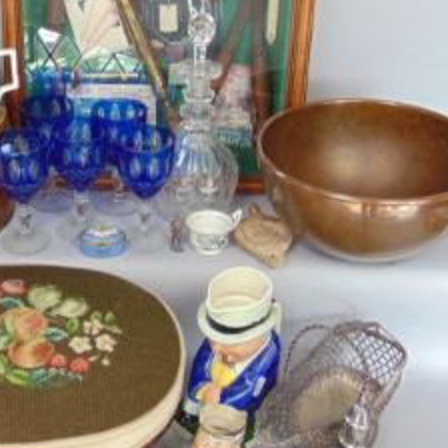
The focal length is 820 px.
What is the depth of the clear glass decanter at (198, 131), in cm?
132.7
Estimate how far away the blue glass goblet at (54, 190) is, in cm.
136.5
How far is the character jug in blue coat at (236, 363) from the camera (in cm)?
110.3
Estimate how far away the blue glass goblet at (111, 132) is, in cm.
133.8
